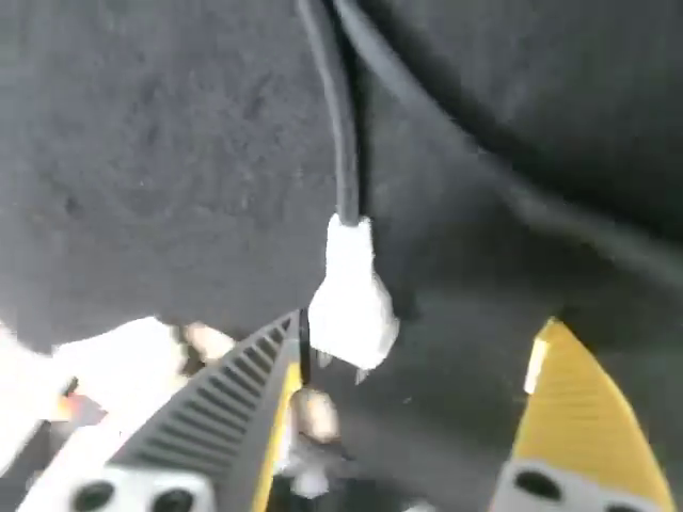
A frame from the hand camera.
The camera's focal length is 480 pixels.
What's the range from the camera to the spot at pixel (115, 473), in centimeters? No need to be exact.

Roughly 7 cm.

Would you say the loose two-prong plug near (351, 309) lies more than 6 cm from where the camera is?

Yep.

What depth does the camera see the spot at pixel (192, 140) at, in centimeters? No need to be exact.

Roughly 11 cm.

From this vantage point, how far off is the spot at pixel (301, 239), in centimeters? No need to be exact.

Roughly 13 cm.

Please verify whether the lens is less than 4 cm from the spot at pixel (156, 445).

Nope.

